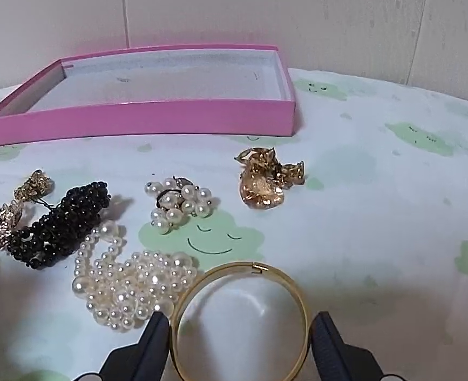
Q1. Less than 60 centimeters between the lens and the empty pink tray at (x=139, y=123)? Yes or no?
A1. Yes

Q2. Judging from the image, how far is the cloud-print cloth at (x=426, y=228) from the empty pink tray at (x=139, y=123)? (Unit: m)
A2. The distance is about 0.221 meters.

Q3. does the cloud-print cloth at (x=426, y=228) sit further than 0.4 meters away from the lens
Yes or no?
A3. No

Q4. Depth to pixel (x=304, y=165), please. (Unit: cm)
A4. 21.0 centimeters.

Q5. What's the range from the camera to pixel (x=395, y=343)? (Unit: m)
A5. It's 0.124 meters away.

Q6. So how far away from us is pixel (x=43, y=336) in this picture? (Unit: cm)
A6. Somewhere near 12.3 centimeters.

